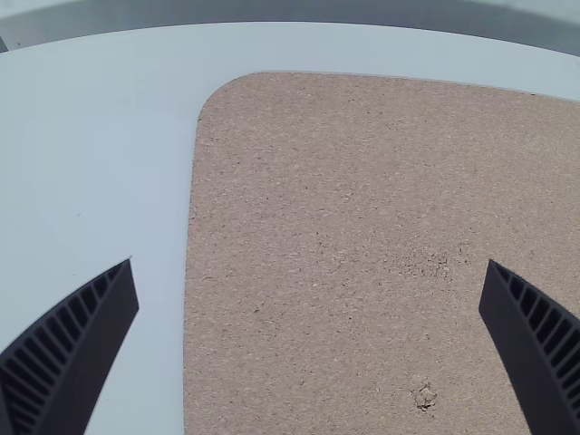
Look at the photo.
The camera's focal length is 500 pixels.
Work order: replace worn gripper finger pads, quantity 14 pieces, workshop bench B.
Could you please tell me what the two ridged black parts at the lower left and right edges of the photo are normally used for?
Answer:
Gripping objects
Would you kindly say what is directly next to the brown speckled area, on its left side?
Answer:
A smooth, pale surface
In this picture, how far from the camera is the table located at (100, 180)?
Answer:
It's 26.0 cm away.
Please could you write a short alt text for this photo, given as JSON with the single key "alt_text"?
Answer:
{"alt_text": "A brown speckled panel with a rounded corner, bordered by a smooth white surface, seen between two ridged black gripper fingers."}
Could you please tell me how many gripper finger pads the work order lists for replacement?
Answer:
The work order lists 14 pieces.
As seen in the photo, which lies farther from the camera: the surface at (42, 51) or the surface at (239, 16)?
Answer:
The surface at (239, 16) is farther.
